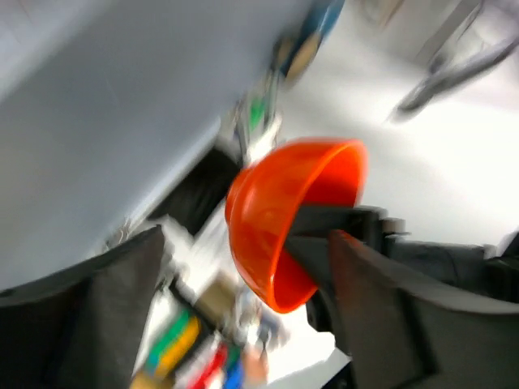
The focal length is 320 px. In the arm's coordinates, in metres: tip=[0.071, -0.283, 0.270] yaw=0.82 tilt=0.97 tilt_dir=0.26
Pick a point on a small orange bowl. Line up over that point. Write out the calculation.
Small orange bowl: at (262, 230)
Spot straight below the gripper: left of the image
Gap right in the image ≈ 0.008 m
Gap up in the image ≈ -0.024 m
Image right, in the arm's axes = (cos(yaw), sin(yaw)) = (cos(0.82), sin(0.82)) = (0.682, 0.731)
Image up, in the arm's axes = (-sin(yaw), cos(yaw)) = (-0.731, 0.682)
Move = gap right × image right + gap up × image up = 0.008 × (0.682, 0.731) + (-0.024) × (-0.731, 0.682) = (0.023, -0.011) m
New position = tip + move = (0.071, -0.283) + (0.023, -0.011) = (0.094, -0.294) m
Length of the move = √(0.023² + (-0.011)²) = 0.025 m
Already lined up (within 0.02 m)? 0.025 ≥ 0.02, so no
